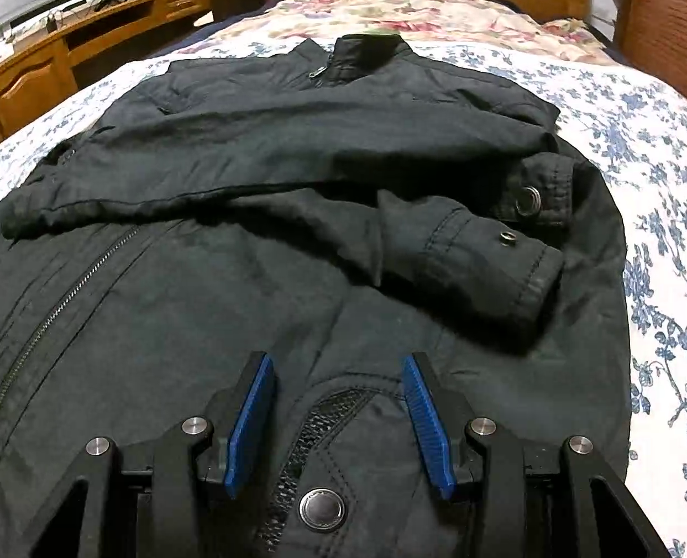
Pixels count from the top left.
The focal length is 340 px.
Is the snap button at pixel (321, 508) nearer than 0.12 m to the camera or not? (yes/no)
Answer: yes
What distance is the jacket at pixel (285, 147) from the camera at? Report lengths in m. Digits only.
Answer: 0.175
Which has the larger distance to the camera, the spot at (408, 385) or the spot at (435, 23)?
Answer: spot at (435, 23)
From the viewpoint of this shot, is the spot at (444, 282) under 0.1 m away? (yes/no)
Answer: no
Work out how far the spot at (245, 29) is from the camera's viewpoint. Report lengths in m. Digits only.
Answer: 0.750
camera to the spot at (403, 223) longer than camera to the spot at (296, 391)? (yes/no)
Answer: yes
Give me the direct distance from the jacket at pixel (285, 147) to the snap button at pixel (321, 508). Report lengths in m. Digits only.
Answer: 0.165
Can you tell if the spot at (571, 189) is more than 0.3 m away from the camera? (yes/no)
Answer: no
